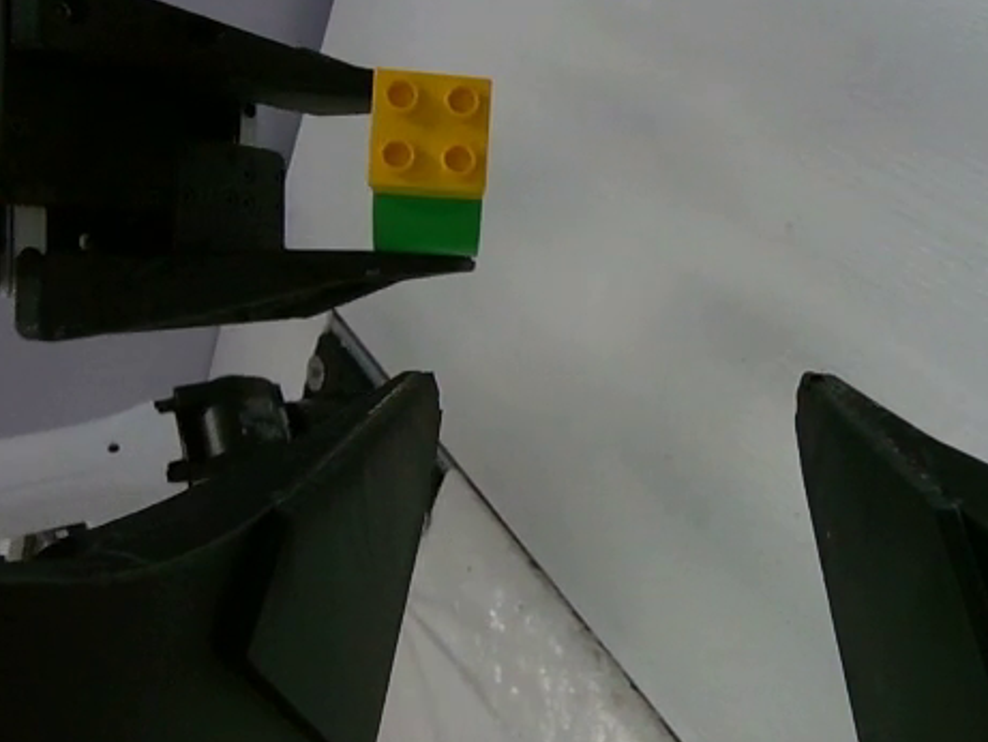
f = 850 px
Q: The green brick length (cm)? Tell me briefly.
A: The real-world length of the green brick comes to approximately 3.0cm.
Q: what is distance of the green brick to the camera
Use cm. Tell me briefly.
A: The green brick sits 24.2cm from the camera.
